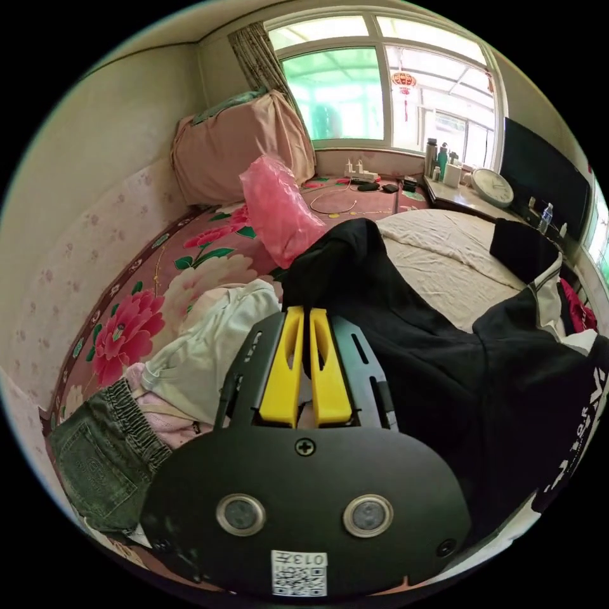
Question: How far off is the surface at (195, 245) from whoever took this picture? Measure in meters. Roughly is fine. Tell me briefly.
Answer: 0.90 meters or so.

Question: Does the surface at (198, 229) lie beyond 0.49 meters of the camera? Write 1 for yes and 0 for no.
Answer: 1

Question: Work out how far the surface at (272, 196) is from the camera's viewpoint. Measure in meters. Roughly is fine. Tell me briefly.
Answer: About 0.46 meters from the camera.

Question: The surface at (389, 159) closer than 1.9 meters to the lens? Write 1 for yes and 0 for no.
Answer: 1

